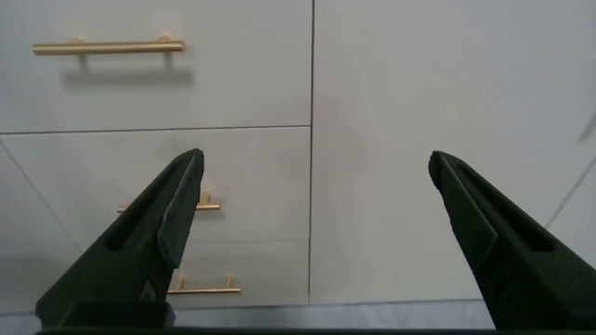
Operator: In terms of distance from the camera, does pixel (557,156) exceed pixel (589,77)?
Robot: Yep.
Operator: In terms of distance from the camera, does pixel (427,130) exceed pixel (302,260)?
Robot: Nope.
Operator: In terms of distance from the camera, does pixel (530,145) exceed pixel (39,73)?
Robot: Yep.
